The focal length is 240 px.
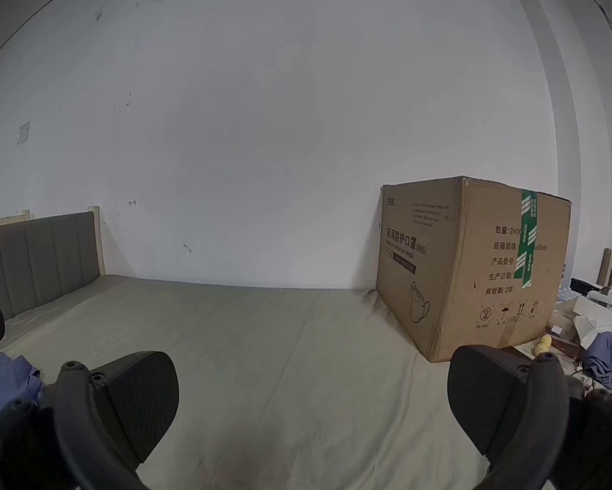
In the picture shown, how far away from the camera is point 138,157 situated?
1012 millimetres

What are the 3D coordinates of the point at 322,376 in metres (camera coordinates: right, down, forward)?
(0.039, 0.316, 0.534)

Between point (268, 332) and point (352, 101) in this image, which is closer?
point (268, 332)

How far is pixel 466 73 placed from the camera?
0.947 meters

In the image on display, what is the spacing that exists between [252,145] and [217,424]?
3.409ft

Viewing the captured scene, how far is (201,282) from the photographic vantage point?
114.6 centimetres

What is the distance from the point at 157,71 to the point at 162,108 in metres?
0.247

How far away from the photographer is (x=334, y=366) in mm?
574

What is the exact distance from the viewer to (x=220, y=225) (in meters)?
1.095

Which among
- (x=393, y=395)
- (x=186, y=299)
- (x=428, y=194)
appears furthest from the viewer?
(x=186, y=299)

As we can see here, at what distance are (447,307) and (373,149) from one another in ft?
2.587

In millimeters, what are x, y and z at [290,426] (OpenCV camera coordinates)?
(-31, 342, 380)

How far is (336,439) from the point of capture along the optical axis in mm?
350

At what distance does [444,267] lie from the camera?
0.563 meters

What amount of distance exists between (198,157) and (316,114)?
58.7 centimetres

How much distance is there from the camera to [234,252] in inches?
44.06

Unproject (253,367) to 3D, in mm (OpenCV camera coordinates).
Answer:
(-130, 305, 555)

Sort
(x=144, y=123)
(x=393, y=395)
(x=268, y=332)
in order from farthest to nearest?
(x=144, y=123), (x=268, y=332), (x=393, y=395)

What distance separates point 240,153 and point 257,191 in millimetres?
196

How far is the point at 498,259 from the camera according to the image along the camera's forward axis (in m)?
0.510

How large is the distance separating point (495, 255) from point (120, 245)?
5.305ft

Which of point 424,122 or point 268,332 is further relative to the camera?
point 424,122

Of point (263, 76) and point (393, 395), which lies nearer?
point (393, 395)
